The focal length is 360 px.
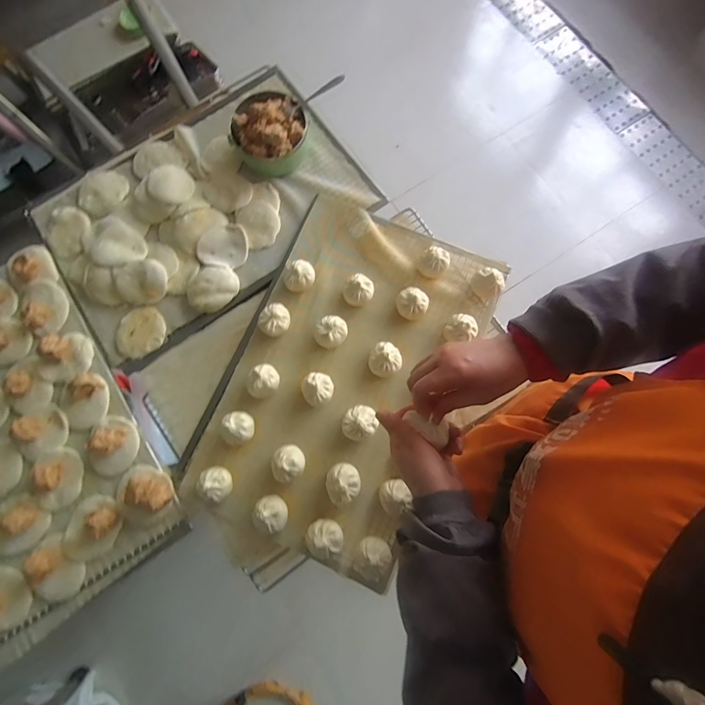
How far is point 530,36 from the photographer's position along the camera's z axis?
68.00 inches

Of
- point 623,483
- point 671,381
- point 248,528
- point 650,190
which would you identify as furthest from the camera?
point 650,190

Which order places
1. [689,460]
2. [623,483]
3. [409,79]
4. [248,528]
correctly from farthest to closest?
[409,79], [248,528], [623,483], [689,460]

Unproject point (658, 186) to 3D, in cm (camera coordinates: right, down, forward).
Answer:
(132.5, -71.9, 153.9)

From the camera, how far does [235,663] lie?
1.564 m

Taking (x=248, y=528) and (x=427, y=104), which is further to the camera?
(x=427, y=104)

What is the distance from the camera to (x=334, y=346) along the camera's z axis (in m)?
0.616

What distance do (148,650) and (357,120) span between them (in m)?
2.376

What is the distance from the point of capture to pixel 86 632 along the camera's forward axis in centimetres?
129.4

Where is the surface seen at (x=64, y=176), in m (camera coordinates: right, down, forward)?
(-1.223, -0.749, 1.511)

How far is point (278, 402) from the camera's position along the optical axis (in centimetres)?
60.3

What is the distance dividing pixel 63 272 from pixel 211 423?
41.8cm

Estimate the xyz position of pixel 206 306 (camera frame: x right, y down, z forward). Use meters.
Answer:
(-0.270, -0.085, 0.655)

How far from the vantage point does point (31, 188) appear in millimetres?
1486

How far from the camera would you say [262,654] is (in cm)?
127.5

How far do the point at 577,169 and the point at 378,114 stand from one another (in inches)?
36.62

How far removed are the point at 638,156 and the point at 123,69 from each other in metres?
2.166

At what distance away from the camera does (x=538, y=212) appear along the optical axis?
1672mm

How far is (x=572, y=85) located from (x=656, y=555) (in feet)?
7.165

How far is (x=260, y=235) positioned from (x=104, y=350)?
1.167ft

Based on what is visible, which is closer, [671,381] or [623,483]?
[623,483]

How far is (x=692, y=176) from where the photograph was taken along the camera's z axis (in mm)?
1516

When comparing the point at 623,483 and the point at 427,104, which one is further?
the point at 427,104
